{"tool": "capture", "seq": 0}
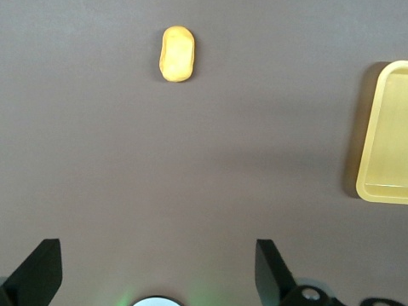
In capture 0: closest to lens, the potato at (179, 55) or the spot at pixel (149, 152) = potato at (179, 55)
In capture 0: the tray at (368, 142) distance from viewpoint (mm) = 622
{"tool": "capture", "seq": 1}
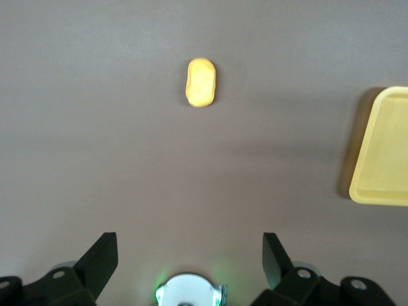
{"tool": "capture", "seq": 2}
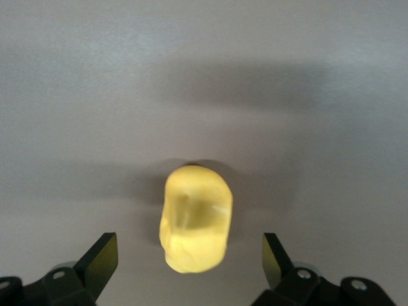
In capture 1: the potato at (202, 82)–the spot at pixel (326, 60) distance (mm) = 252
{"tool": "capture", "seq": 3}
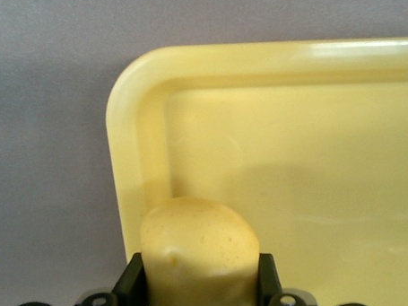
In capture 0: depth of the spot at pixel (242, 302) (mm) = 729
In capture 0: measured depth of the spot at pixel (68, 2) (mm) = 552
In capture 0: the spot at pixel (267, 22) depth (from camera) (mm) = 572
